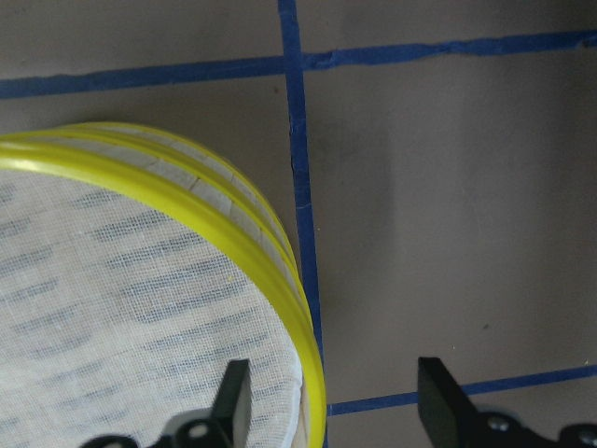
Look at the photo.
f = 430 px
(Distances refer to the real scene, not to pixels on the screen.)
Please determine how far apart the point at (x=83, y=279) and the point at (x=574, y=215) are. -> 29.8 centimeters
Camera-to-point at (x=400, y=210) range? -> 27.8 centimeters
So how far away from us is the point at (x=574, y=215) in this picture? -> 29.2 centimeters
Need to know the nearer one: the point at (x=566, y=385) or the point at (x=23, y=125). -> the point at (x=23, y=125)
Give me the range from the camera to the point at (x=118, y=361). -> 19.3 centimeters
